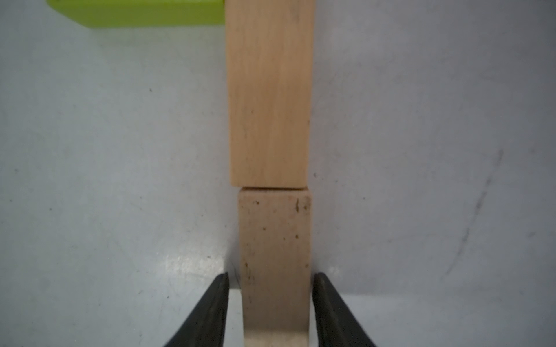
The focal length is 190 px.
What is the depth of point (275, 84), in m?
0.066
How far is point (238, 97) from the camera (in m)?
0.068
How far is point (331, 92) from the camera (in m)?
0.078
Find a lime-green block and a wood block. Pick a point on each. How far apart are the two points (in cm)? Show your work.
Lime-green block: pixel (95, 13), depth ≈ 7.0 cm
Wood block: pixel (269, 27), depth ≈ 6.3 cm
Gap across the image ≈ 6.3 cm
Depth gap = 7.0 - 6.3 = 0.7 cm
Total distance = √(gap across the image² + depth gap²) = √(6.3² + 0.7²) = 6.3 cm
